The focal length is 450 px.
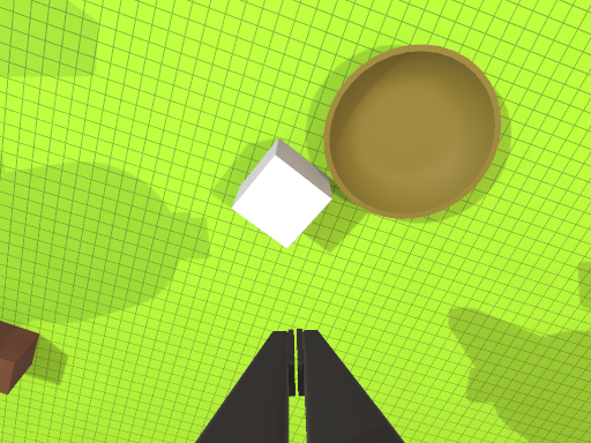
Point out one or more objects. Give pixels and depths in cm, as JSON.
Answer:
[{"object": "bowl", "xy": [412, 132], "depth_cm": 24.0}, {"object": "block", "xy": [283, 194], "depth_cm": 22.2}]

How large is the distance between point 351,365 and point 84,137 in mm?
220

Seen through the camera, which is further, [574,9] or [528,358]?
[528,358]

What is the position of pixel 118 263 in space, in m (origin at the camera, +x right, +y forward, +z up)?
(-0.110, 0.280, -0.026)

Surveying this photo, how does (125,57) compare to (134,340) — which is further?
(134,340)

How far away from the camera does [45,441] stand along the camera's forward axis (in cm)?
34.4

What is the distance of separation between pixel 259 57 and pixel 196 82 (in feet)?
0.115

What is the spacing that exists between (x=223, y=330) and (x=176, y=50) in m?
0.174

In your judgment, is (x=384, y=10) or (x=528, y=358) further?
(x=528, y=358)

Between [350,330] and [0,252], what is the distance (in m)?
0.225

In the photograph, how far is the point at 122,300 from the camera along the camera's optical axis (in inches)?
11.46

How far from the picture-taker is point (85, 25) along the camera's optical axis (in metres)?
0.225

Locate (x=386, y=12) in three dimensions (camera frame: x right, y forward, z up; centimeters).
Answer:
(4.4, 22.1, 10.2)

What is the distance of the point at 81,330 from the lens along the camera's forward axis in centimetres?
30.1

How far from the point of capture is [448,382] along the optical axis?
0.314 m

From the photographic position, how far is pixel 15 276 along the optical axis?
0.285 m

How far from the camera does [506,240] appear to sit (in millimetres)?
269

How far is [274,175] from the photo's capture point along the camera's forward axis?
0.218 meters
